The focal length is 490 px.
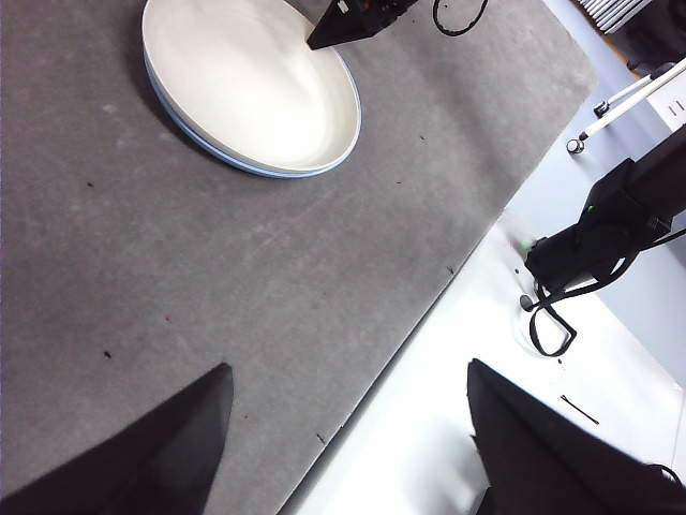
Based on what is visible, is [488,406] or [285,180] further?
[285,180]

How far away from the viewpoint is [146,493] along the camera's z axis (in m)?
0.081

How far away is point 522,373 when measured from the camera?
0.494 m

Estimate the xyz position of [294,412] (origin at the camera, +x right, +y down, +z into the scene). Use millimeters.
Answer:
(-42, 114, 360)

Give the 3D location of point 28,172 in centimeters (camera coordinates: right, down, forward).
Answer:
(-21.5, -5.7, 32.5)

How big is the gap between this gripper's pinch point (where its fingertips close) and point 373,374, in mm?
293

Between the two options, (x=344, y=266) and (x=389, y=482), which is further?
(x=344, y=266)

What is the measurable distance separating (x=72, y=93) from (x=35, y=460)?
0.831ft

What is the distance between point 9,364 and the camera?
0.283m

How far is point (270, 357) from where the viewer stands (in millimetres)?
367

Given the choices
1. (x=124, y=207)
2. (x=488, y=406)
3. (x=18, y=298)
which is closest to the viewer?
(x=488, y=406)

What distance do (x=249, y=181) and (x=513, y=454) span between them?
358 mm

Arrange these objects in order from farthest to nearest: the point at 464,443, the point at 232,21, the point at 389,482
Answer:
the point at 232,21, the point at 464,443, the point at 389,482

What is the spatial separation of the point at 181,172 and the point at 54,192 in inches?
3.53

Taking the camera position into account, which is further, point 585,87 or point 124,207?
point 585,87

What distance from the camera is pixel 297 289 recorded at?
0.400m

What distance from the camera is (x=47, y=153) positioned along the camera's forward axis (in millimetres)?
336

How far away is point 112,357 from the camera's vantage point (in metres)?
0.312

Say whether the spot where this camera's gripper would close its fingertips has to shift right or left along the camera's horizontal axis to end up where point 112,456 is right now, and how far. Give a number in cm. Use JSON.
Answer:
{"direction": "left", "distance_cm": 4.0}

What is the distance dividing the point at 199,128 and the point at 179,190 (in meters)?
0.051

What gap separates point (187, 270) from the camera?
0.358 m

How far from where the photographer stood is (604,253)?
466 mm

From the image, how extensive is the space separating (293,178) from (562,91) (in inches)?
21.47

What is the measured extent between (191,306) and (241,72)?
228 mm

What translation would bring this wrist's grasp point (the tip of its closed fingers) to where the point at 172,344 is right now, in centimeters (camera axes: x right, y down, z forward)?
(-12.3, 3.0, 21.1)

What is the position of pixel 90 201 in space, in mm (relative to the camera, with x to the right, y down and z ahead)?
(-181, -40, 340)

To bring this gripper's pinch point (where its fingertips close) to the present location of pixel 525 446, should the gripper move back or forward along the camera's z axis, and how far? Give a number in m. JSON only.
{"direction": "back", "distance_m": 0.036}
